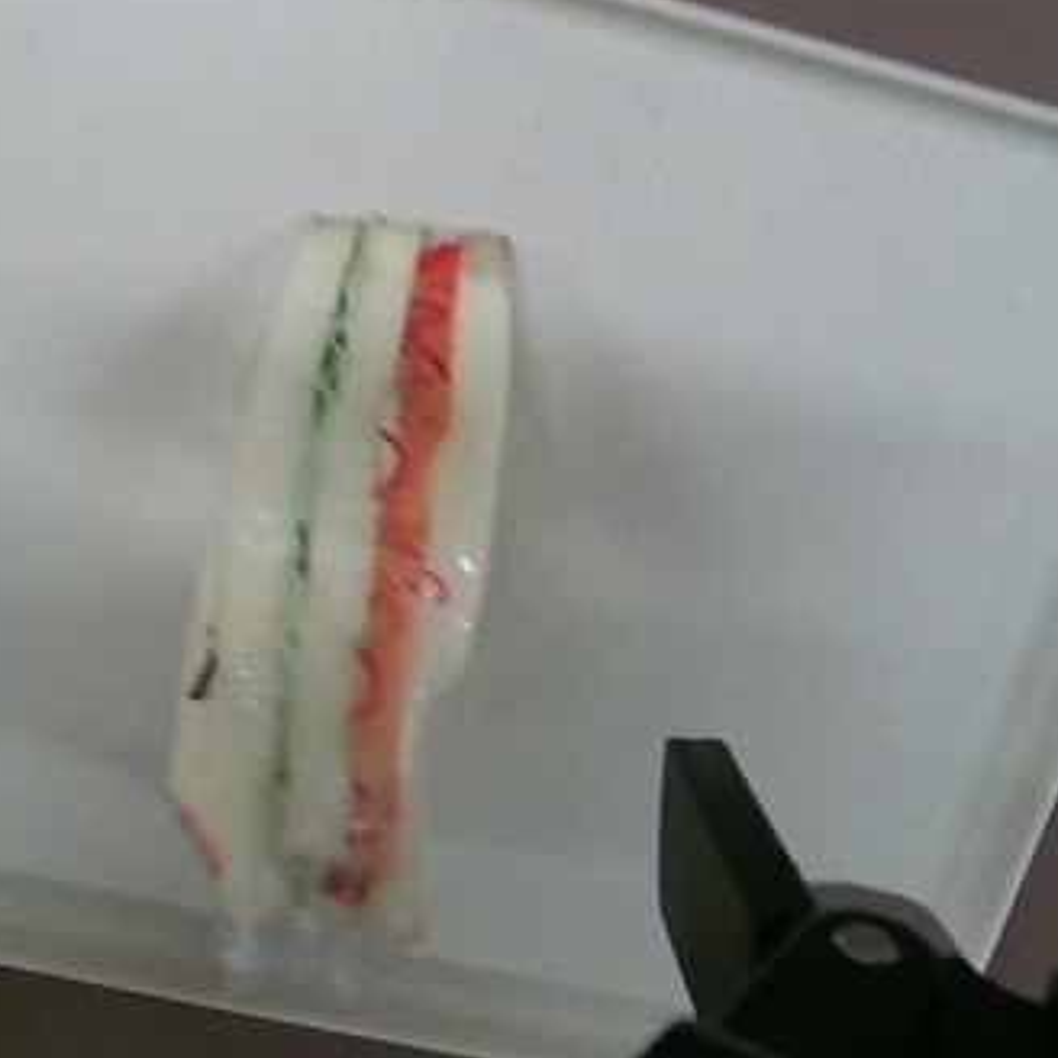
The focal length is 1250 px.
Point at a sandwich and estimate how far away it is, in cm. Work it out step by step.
Location: (346, 585)
Edges: (277, 923), (406, 225)
Size in the image = sqrt((406 - 277)^2 + (923 - 225)^2) = 710 px
Physical size: about 15.0 cm
Distance from the camera = focal length * physical size / size in the image = 1250 * 15.0 / 710 = 26.4 cm
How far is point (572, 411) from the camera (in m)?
0.299
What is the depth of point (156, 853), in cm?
32.0
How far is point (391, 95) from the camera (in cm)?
28.2
